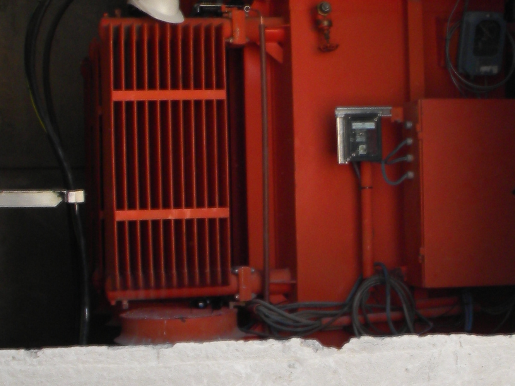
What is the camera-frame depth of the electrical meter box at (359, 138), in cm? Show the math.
Edge pixels: (363, 106), (363, 161)
True size across the view ≈ 22.7 cm
Size in pixels = 161 - 106 = 55 px
Focal length ≈ 1000 px
Distance from the camera = focal length · true size / size in pixels = 1000 · 22.7 / 55 = 412.7 cm
